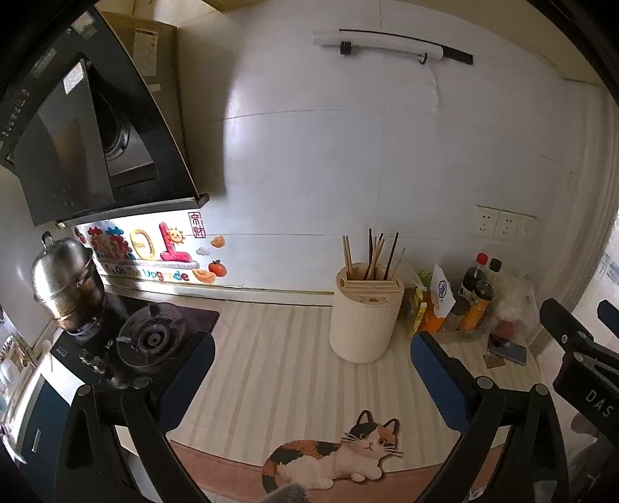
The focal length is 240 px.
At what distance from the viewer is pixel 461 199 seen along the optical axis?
449mm

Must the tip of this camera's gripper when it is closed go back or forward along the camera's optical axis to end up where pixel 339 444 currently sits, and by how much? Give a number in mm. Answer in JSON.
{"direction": "forward", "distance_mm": 212}

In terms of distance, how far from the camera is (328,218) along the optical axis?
0.506 m

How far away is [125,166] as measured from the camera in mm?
356

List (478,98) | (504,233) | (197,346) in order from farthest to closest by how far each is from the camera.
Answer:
(504,233) → (478,98) → (197,346)

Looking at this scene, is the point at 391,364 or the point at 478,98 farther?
the point at 391,364

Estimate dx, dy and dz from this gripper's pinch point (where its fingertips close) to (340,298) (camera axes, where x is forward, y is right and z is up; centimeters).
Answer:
(30.0, 4.8, -3.2)

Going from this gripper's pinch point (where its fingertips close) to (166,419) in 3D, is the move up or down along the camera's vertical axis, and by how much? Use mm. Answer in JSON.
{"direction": "down", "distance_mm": 22}

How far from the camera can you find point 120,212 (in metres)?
0.433

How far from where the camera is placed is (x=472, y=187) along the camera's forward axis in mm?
428

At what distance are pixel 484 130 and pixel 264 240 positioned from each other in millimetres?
566

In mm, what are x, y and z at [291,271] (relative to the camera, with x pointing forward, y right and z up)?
(596, -59, -24)

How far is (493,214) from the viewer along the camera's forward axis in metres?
0.460

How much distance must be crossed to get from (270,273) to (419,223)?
0.385 m

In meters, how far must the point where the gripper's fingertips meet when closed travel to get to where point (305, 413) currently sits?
0.377

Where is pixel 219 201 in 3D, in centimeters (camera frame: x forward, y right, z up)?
(49.5, -21.5, 13.9)

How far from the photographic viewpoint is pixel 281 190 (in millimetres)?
473

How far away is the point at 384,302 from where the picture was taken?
0.401 metres

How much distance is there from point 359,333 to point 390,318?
0.216 feet

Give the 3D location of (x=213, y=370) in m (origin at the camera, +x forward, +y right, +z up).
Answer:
(0.471, -0.233, -0.249)

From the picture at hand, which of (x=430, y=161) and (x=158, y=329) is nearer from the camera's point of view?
(x=430, y=161)

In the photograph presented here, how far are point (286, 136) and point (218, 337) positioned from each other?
495 millimetres

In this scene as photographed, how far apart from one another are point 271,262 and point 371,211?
0.270 metres

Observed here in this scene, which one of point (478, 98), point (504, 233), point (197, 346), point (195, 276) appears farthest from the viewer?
point (195, 276)

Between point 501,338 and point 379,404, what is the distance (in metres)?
0.416

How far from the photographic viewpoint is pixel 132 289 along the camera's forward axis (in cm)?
67.7

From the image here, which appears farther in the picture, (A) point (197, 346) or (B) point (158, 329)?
(B) point (158, 329)
